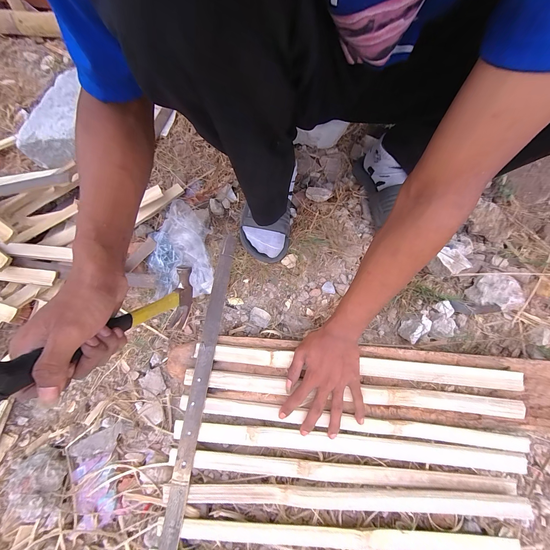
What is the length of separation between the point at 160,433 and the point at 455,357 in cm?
52.1

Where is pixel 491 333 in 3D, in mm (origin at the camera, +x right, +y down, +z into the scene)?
(419, 114, 471)

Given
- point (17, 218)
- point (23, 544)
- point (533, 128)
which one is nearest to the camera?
point (533, 128)

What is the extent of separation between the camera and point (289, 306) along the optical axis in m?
0.488

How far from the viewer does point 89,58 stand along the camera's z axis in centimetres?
22.5

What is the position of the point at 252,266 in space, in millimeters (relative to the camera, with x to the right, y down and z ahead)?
(-46, -18, 503)

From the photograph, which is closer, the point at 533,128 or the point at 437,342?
the point at 533,128

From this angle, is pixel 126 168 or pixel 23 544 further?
pixel 23 544

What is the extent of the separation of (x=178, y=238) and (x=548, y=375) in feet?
2.220

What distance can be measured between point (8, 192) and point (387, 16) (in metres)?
0.728

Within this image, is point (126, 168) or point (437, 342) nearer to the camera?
point (126, 168)

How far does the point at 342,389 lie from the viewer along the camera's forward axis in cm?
37.7

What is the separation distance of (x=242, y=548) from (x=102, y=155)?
0.606 metres

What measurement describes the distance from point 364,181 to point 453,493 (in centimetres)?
58.0

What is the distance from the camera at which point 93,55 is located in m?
0.220

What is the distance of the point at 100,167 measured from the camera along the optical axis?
266 millimetres

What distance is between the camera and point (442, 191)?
226 millimetres

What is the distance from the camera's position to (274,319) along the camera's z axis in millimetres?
491

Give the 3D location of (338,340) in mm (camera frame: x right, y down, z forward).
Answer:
(96, 99, 367)

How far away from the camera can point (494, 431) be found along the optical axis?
1.221 feet

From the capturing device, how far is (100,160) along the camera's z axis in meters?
0.268

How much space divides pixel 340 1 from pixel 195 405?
50.4 cm

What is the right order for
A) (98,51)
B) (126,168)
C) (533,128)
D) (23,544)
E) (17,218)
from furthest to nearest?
(17,218) → (23,544) → (126,168) → (98,51) → (533,128)
